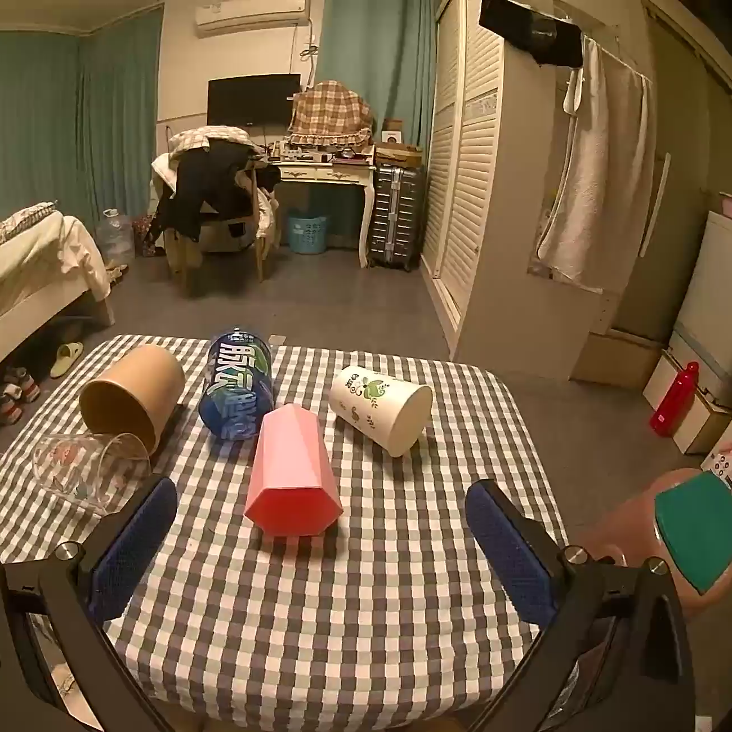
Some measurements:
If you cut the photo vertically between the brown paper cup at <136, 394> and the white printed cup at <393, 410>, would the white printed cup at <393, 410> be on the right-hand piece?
yes
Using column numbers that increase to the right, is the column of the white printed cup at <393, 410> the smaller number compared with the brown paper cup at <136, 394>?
no
